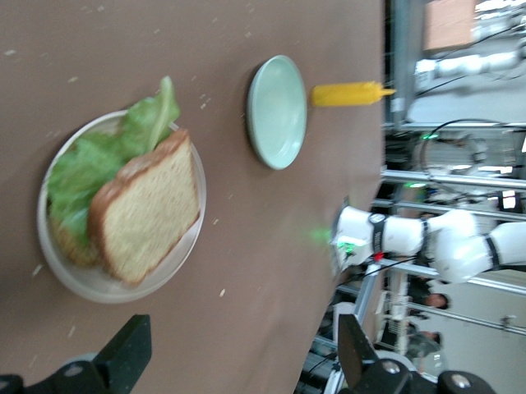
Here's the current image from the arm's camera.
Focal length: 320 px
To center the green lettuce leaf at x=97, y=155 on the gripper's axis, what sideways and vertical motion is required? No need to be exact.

Left 14 centimetres and up 9 centimetres.

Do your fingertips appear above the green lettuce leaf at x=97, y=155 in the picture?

No.

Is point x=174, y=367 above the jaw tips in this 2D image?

No.

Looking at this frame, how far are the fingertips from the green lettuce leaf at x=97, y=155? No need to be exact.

21 centimetres.

